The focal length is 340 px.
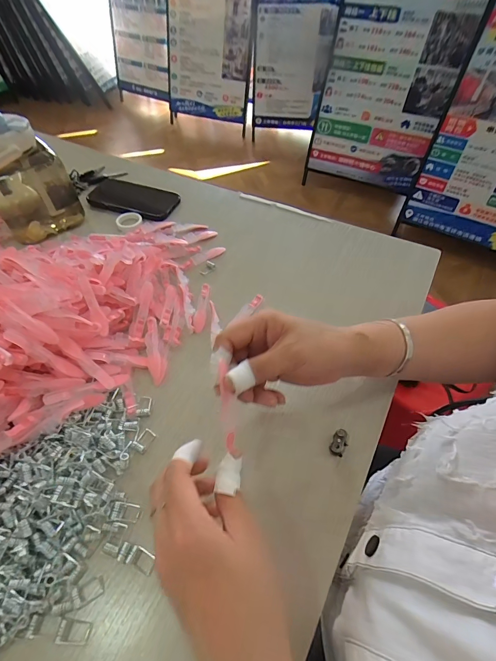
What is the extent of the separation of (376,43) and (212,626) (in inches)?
78.51

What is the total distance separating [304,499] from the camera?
1.005 ft

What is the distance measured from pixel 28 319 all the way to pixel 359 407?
34.5cm

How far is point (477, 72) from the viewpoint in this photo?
1.202 m

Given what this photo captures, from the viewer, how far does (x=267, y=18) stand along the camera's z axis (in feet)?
6.619

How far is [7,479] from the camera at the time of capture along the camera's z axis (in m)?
0.303

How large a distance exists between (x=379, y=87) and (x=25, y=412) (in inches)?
73.09

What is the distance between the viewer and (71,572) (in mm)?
270

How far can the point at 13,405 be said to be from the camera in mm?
329

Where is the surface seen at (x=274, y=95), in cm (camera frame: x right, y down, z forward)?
(16.3, -147.6, 214.4)

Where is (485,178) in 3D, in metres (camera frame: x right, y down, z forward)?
(0.920, -0.588, 1.324)

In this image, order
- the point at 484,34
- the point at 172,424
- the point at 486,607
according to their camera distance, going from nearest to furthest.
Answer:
1. the point at 486,607
2. the point at 172,424
3. the point at 484,34

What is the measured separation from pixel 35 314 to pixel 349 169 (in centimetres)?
174.8

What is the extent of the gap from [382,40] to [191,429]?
6.020 feet

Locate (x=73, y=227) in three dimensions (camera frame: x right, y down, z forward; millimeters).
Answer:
(-283, -167, 554)

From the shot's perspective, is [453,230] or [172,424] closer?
[172,424]

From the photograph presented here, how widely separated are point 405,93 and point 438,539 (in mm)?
1850

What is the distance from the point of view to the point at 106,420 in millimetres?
339

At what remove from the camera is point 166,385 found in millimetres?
377

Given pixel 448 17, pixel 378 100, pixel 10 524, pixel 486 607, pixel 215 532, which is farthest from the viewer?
pixel 378 100

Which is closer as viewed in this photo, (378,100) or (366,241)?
(366,241)

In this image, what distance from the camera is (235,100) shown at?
2.262m
